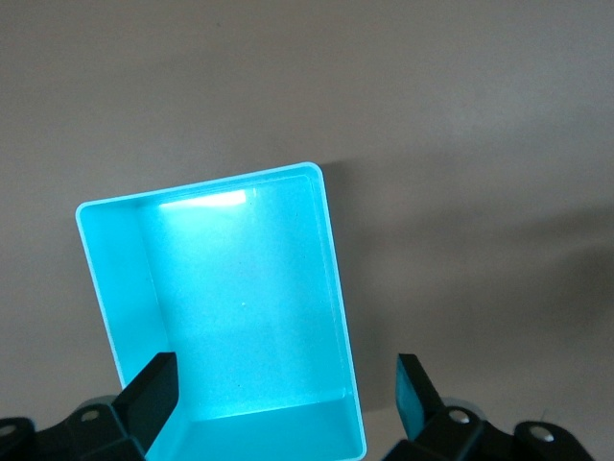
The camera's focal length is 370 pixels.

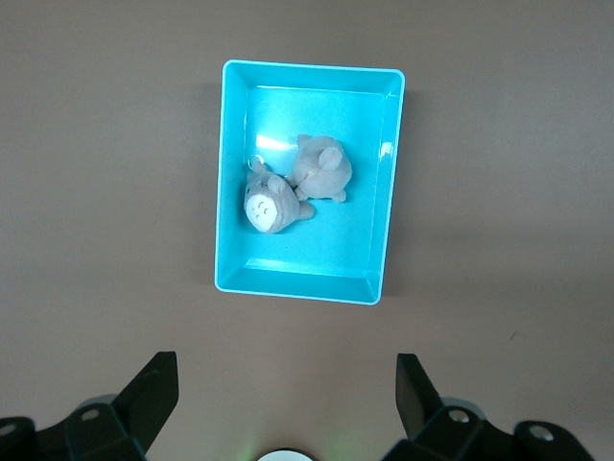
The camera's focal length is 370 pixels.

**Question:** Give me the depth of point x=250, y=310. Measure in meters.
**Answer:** 0.65 m

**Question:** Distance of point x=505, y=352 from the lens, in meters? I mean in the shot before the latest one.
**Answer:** 0.49 m

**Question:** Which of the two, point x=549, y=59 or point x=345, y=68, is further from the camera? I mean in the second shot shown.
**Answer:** Point x=549, y=59

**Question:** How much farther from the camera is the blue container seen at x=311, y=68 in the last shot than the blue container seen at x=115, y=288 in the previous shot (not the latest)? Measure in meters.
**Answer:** 0.09 m

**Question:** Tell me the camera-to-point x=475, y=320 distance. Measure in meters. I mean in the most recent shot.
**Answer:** 0.63 m

